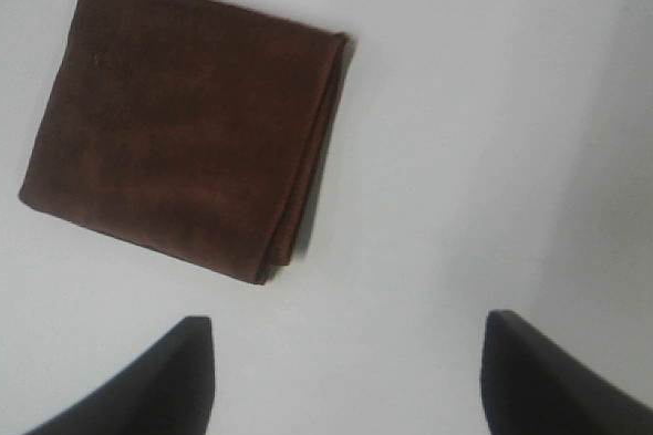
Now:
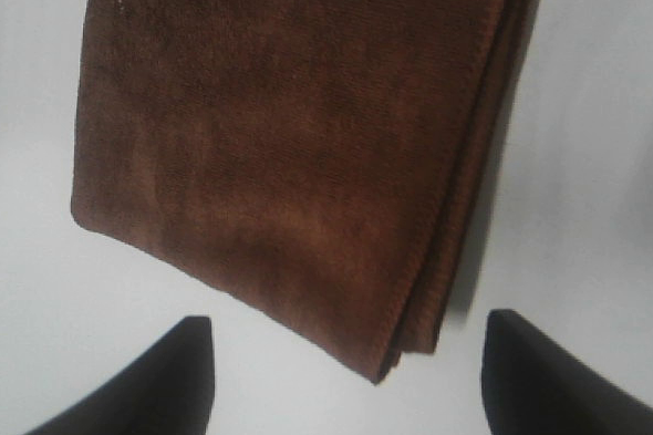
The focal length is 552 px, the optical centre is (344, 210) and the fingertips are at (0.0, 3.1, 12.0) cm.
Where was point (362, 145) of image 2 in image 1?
[251, 147]
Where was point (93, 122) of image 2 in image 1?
[55, 132]
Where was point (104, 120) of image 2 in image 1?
[65, 130]
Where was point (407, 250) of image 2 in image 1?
[275, 203]
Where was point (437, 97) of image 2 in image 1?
[294, 122]
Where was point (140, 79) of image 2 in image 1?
[99, 105]
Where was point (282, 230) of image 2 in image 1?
[194, 199]
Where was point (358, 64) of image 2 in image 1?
[251, 103]
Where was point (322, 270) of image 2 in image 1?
[221, 221]
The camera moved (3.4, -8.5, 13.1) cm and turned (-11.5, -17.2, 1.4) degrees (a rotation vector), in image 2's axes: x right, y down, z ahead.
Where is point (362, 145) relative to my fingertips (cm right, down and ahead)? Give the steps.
Match in image 1: (251, 147)
Lens distortion: small
Without the rotation = (251, 147) rotated by (11.5, 17.2, -1.4) degrees = (415, 31)
Disparity in y = 31 - 145 = -114 px
Pixels from centre = 31 - 210 = -179 px
Depth = (focal length * move down - pixels from centre * move ahead) / disparity = (552 * (-8.5) - (-179) * 13.1) / (-114) = (-4692 - (-2344.9)) / (-114) = -2347.1 / (-114) = 20.6 cm
Right of the camera = (x - centre x) * depth / focal length = (362 - 344) * 20.6 / 552 = 0.7 cm
Down from the camera = (y - centre y) * depth / focal length = (145 - 210) * 20.6 / 552 = -2.4 cm
Offset = (right, down, depth) - fingertips = (0.7, -2.4, 20.6) - (0.0, 3.1, 12.0) = (0.7, -5.5, 8.6) cm
Between the fingers? no
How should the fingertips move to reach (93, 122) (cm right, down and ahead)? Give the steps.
Match in image 1: (55, 132)
Lens distortion: small
Without the rotation = (55, 132) rotated by (11.5, 17.2, -1.4) degrees = (232, 33)
Disparity in x = 232 - 93 = 139 px
Pixels from centre = 232 - 344 = -112 px
Depth = (focal length * move right - pixels from centre * move ahead) / disparity = (552 * 3.4 - (-112) * 13.1) / 139 = (1876.8 - (-1467.2)) / 139 = 3344 / 139 = 24.1 cm
Right of the camera ~ -10.8 cm
Down from the camera ~ -3.8 cm
Offset = (right, down, depth) - fingertips = (-10.8, -3.8, 24.1) - (0.0, 3.1, 12.0) = (-10.8, -6.9, 12.1) cm
Between the fingers? no
